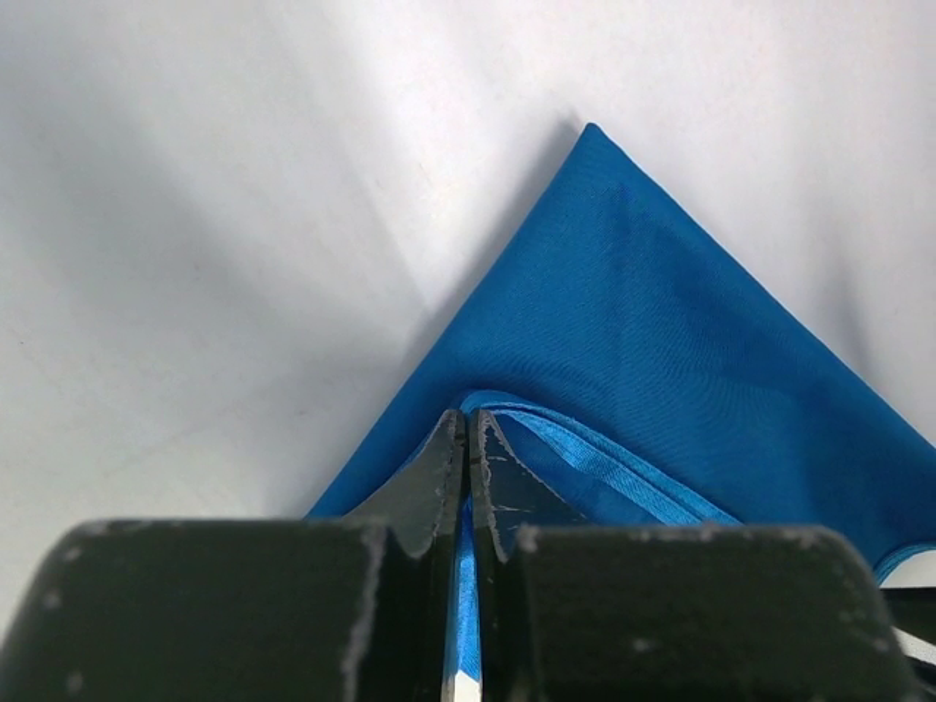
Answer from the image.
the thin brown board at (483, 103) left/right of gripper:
Not found.
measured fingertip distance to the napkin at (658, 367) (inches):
3.0
